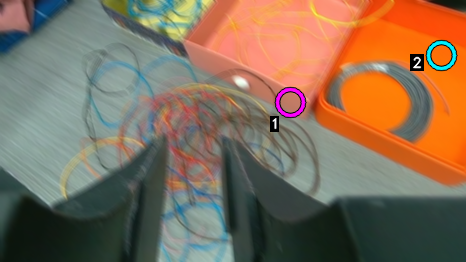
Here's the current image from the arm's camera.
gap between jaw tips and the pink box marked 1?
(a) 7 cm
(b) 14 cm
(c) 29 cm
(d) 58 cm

c

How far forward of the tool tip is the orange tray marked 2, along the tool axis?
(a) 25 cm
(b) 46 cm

a

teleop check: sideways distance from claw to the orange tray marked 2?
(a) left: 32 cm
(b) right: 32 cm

b

